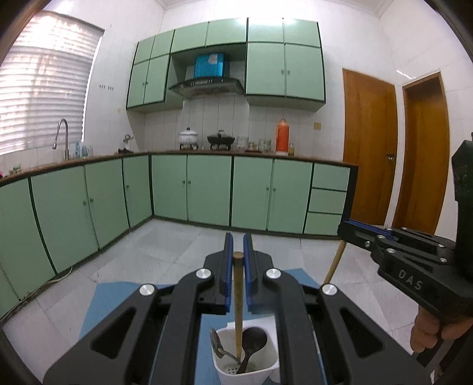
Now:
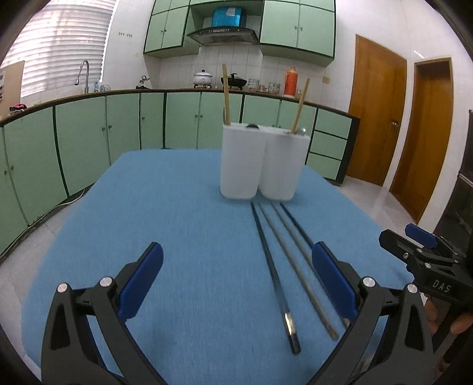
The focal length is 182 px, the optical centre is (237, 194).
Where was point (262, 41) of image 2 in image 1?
[247, 91]
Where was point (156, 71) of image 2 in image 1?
[141, 128]
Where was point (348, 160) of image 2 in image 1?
[349, 212]
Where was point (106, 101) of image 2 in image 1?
[85, 172]
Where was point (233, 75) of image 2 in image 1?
[220, 132]
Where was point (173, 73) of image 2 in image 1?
[158, 130]
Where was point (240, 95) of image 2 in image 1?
[229, 157]
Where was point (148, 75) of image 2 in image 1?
[132, 133]
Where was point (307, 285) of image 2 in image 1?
out of view
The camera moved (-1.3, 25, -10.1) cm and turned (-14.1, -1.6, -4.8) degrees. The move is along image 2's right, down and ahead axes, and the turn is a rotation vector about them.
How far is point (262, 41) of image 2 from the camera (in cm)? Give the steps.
Same point in image 1: (247, 91)
Lens distortion: too large to triangulate
Depth ≈ 136.3 cm
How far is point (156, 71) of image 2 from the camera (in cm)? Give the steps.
Same point in image 1: (141, 128)
Lens distortion: too large to triangulate
Depth ≈ 207.2 cm
